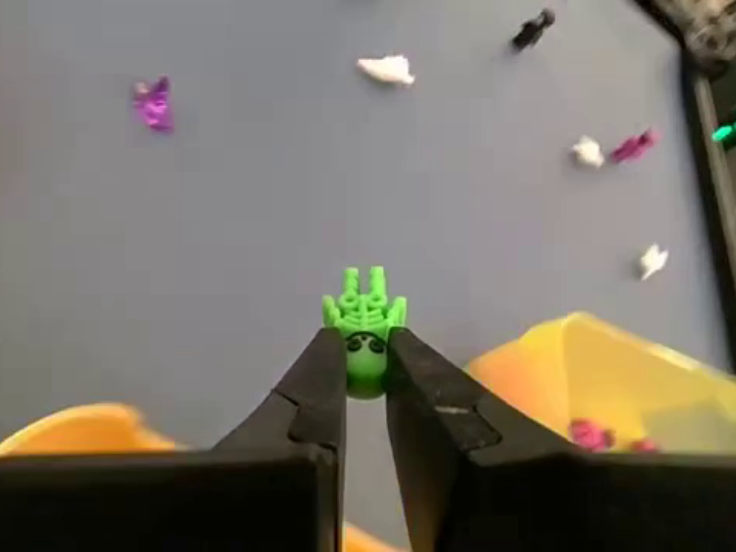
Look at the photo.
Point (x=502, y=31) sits 0.420 m from the camera.
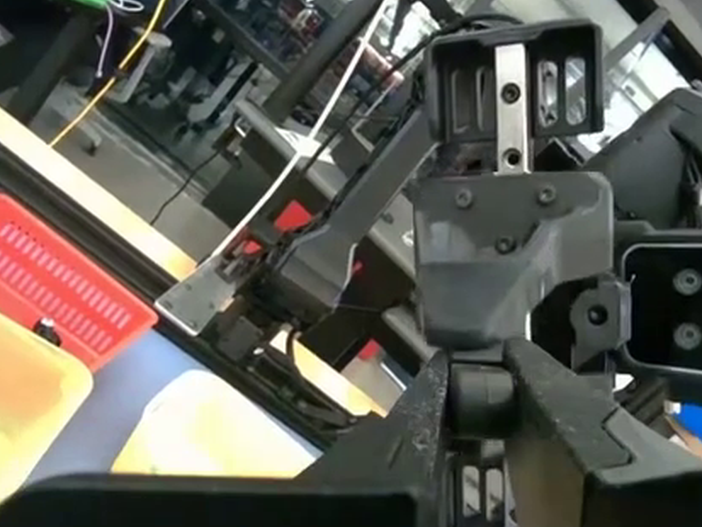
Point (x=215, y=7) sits 3.212 m from the camera.
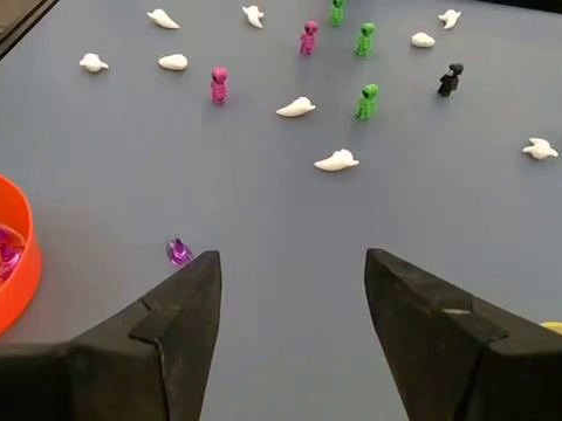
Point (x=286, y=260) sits 0.267 m from the camera.
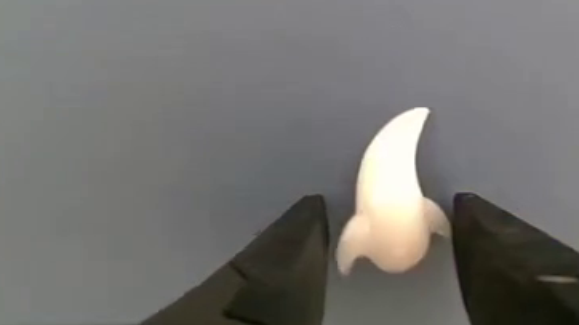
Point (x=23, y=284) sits 0.105 m from the camera.
